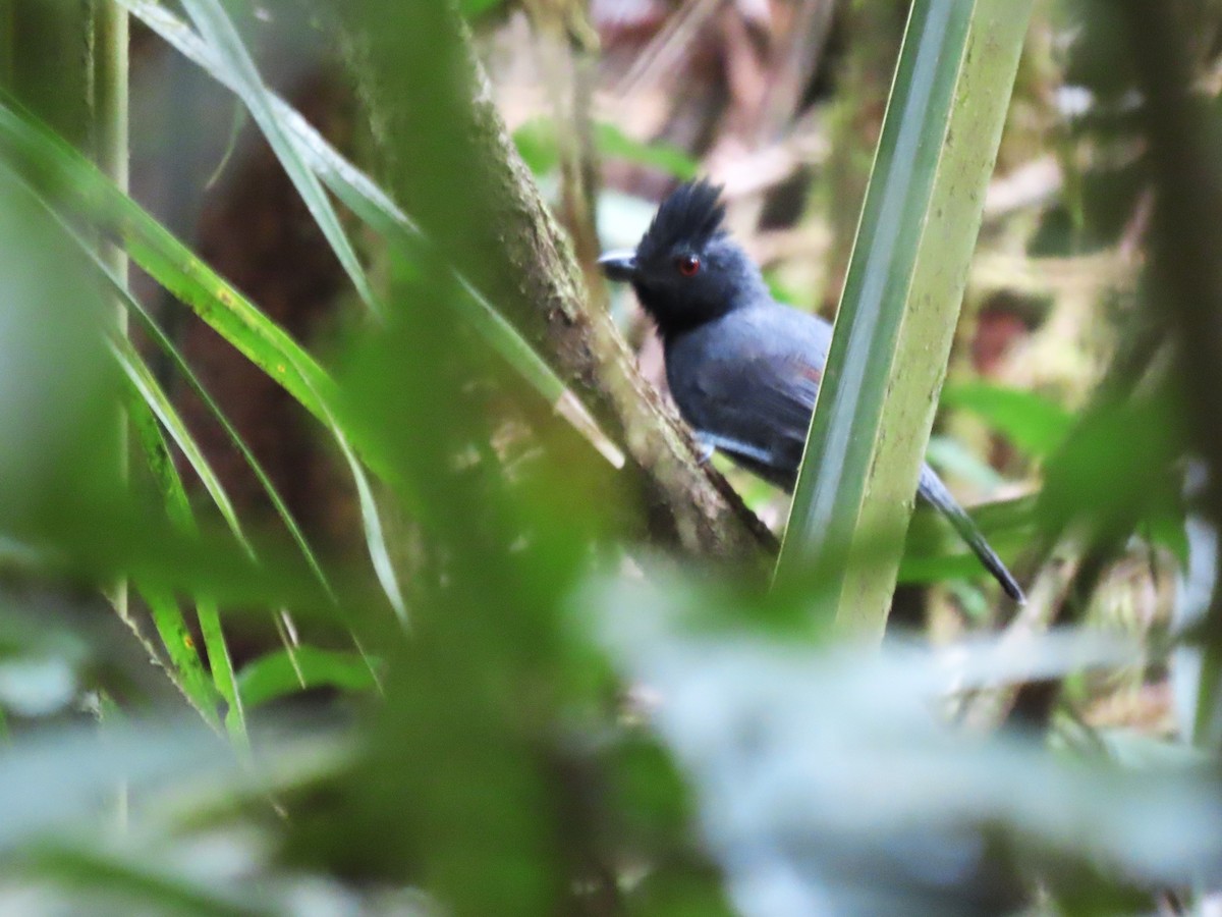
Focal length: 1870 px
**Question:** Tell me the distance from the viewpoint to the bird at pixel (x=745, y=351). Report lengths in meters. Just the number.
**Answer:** 0.540

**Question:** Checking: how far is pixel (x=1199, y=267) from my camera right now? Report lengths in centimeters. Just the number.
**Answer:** 22.0

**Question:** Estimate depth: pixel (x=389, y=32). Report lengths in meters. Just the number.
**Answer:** 0.216

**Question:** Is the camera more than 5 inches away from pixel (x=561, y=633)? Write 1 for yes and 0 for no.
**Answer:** 1

